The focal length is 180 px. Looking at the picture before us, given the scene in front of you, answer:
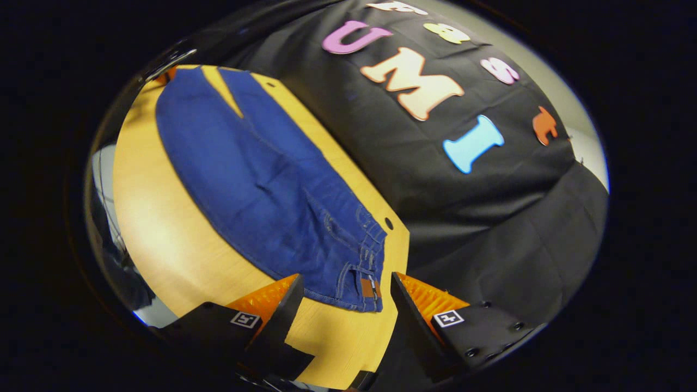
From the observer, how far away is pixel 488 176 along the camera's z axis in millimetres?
562

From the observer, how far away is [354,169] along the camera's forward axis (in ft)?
2.224

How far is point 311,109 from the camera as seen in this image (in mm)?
657

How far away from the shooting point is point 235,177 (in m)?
0.244

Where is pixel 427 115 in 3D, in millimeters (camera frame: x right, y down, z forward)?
(292, -357, 529)

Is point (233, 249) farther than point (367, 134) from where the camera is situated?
No

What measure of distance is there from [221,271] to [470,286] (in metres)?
0.877

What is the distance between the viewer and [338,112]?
0.625 m

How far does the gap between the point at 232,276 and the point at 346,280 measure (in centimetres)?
21.7

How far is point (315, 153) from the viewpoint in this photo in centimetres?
48.8

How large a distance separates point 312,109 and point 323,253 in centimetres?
67.4

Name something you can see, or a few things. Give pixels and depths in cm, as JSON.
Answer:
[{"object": "waist", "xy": [367, 272], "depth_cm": 36.9}]

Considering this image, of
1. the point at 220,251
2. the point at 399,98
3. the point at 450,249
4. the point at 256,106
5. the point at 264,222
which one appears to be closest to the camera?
the point at 220,251

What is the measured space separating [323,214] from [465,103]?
2.272 feet

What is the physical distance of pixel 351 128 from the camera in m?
0.642

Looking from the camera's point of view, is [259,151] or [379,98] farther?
[379,98]

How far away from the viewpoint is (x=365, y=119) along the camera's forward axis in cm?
60.6

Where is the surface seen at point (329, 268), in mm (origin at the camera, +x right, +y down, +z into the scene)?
(-37, 143, 297)
